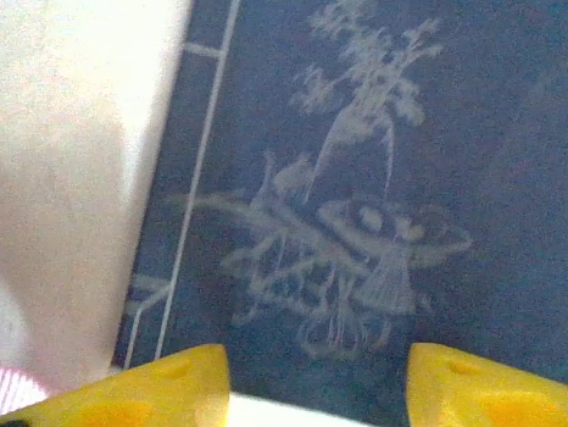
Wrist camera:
Seen from the camera, the spot at [490, 55] lies at a depth of 3.7 inches.
The 3D distance between the spot at [18, 300] and the spot at [506, 34] comes to 4.4 inches.
Seen from the camera, the spot at [18, 300] lies at a depth of 3.8 inches.
Straight-line distance, the spot at [391, 377] to the spot at [176, 164]: 2.5 inches.
The range from the camera to the spot at [475, 328] is 3.8 inches.
Between the spot at [475, 328] and the spot at [490, 55], the distance is 2.2 inches.
